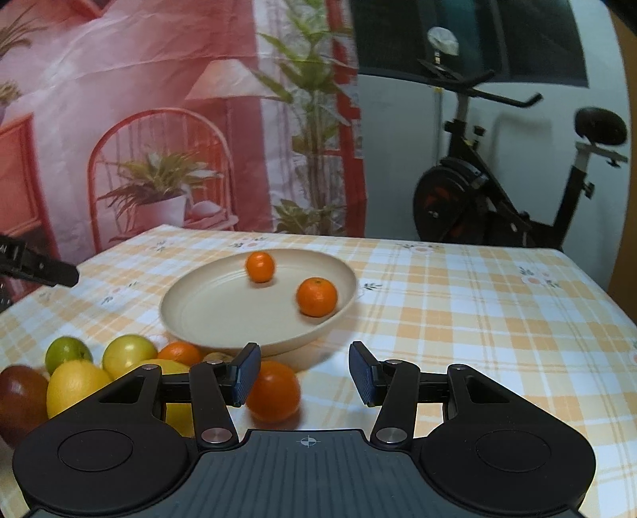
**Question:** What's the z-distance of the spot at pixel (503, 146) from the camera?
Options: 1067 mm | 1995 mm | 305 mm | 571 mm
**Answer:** 1067 mm

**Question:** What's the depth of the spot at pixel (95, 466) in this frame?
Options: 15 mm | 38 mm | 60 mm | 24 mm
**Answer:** 38 mm

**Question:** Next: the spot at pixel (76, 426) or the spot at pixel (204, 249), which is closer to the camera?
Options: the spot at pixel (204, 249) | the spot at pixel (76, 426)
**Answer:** the spot at pixel (76, 426)

